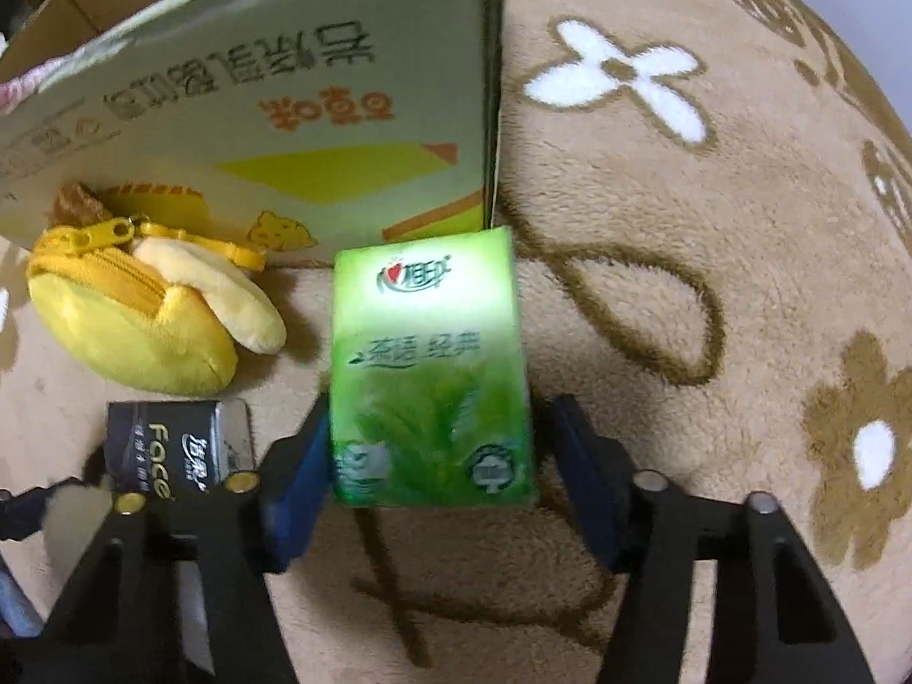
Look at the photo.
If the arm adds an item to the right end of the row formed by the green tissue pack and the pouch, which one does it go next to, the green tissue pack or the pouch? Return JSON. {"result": "the green tissue pack"}
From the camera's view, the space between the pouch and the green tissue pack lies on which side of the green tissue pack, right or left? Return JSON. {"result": "left"}
